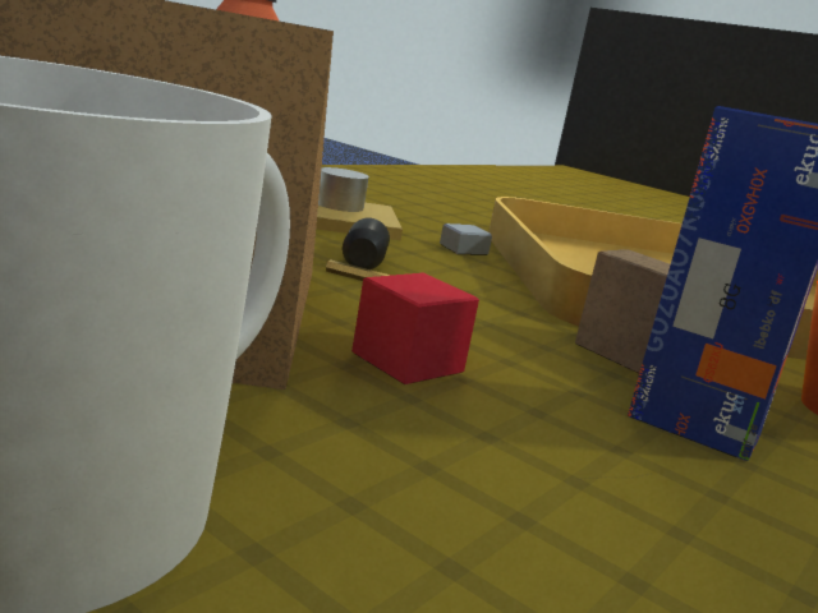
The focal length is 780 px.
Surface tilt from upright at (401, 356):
0 deg
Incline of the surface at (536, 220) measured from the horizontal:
90 deg
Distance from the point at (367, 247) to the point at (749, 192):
21 cm
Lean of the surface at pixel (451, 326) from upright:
0 deg
